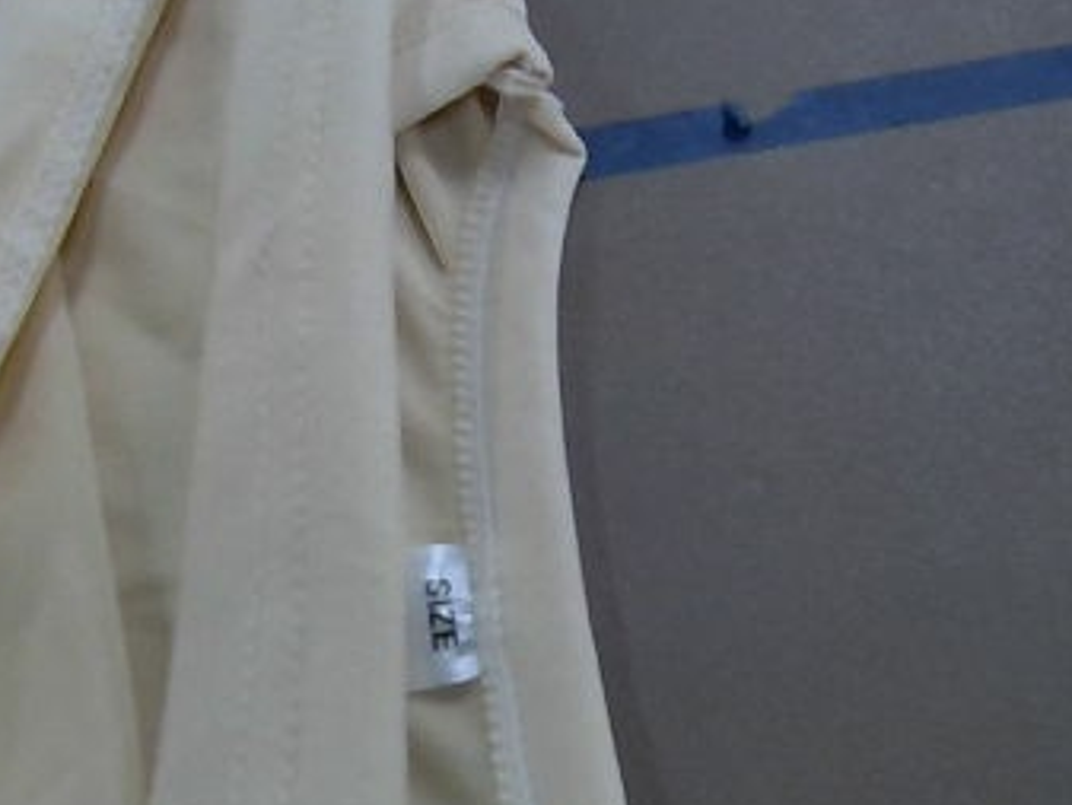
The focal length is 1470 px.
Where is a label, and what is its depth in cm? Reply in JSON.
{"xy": [440, 618], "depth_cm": 19.4}
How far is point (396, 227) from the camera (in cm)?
21.9
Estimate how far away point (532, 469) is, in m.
0.202
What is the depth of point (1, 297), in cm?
21.6
